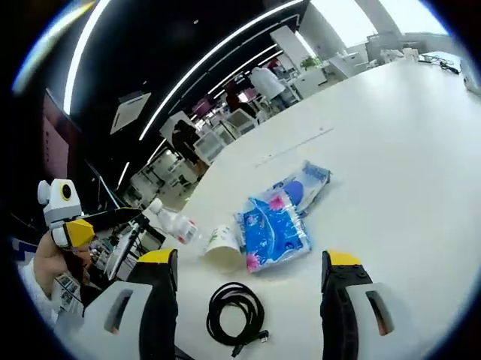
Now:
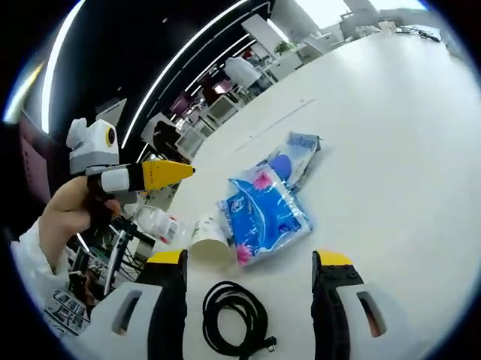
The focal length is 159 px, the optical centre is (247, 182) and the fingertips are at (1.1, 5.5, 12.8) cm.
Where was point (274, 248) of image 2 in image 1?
[279, 260]
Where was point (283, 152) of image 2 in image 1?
[298, 179]
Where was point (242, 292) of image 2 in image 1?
[246, 292]
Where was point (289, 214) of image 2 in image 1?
[295, 235]
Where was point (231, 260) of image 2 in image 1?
[242, 266]
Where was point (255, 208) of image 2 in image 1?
[268, 225]
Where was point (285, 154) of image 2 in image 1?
[299, 181]
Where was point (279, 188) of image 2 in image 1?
[290, 212]
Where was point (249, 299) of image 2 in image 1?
[251, 298]
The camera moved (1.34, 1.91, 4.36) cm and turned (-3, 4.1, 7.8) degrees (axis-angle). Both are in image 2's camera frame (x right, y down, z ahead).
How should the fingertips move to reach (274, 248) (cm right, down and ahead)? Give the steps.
In image 1: (279, 260)
Lens distortion: small
With the camera's turn undone = (279, 260) rotated by (3, -4.1, -7.8) degrees = (276, 245)
Disparity in y = 245 - 248 = -3 px, too small to triangulate
Depth ≈ 15.7 cm
Right of the camera ≈ 2.8 cm
Down from the camera ≈ 7.0 cm
Offset = (right, down, depth) - fingertips = (2.8, 7.0, 15.7) - (1.1, 5.5, 12.8) = (1.7, 1.5, 2.9) cm
Between the fingers? no
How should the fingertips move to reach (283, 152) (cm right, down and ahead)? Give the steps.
In image 1: (298, 179)
Lens distortion: small
With the camera's turn undone = (298, 179) rotated by (3, -4.1, -7.8) degrees = (284, 165)
Disparity in y = 165 - 152 = 13 px
Pixels from centre = 165 - 182 = -17 px
Depth = (focal length * move down - pixels from centre * move ahead) / disparity = (159 * 1.91 - (-17) * 4.36) / 13 = (303.69 - (-74.12)) / 13 = 377.81 / 13 = 29.1 cm
Right of the camera ≈ 6.8 cm
Down from the camera ≈ -5.7 cm
Offset = (right, down, depth) - fingertips = (6.8, -5.7, 29.1) - (1.1, 5.5, 12.8) = (5.7, -11.2, 16.3) cm
Between the fingers? no
